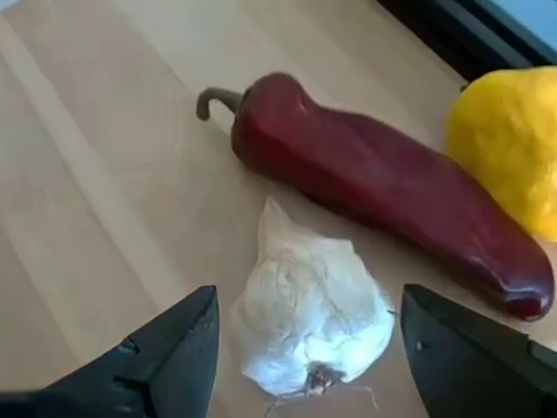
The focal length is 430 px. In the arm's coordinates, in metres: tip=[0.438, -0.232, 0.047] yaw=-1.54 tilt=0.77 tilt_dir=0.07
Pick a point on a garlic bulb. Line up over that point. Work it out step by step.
Garlic bulb: at (311, 315)
Spot straight below the gripper: (308, 307)
Error right in the image ≈ 0.001 m
Error up in the image ≈ -0.001 m
Image right, in the arm's axes = (cos(yaw), sin(yaw)) = (cos(-1.54), sin(-1.54)) = (0.031, -1.000)
Image up, in the arm's axes = (-sin(yaw), cos(yaw)) = (1.000, 0.031)
Move = error right * image right + error up * image up = 0.001 * (0.031, -1.000) + (-0.001) * (1.000, 0.031) = (-0.001, -0.001) m
Goal = tip + move = (0.438, -0.232) + (-0.001, -0.001) = (0.437, -0.233) m
Distance to move = sqrt((-0.001)^2 + (-0.001)^2) = 0.001 m
Lined up to begin with (within 0.02 m)? 0.001 < 0.02, so yes
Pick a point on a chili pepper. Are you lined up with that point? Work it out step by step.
Chili pepper: at (387, 184)
Spot straight below the gripper: (308, 307)
Error right in the image ≈ 0.026 m
Error up in the image ≈ 0.042 m
Image right, in the arm's axes = (cos(yaw), sin(yaw)) = (cos(-1.54), sin(-1.54)) = (0.031, -1.000)
Image up, in the arm's axes = (-sin(yaw), cos(yaw)) = (1.000, 0.031)
Move = error right * image right + error up * image up = 0.026 * (0.031, -1.000) + 0.042 * (1.000, 0.031) = (0.043, -0.025) m
Goal = tip + move = (0.438, -0.232) + (0.043, -0.025) = (0.481, -0.257) m
Distance to move = sqrt(0.043^2 + (-0.025)^2) = 0.050 m
Lined up (within 0.02 m)? 0.050 >= 0.02, so no
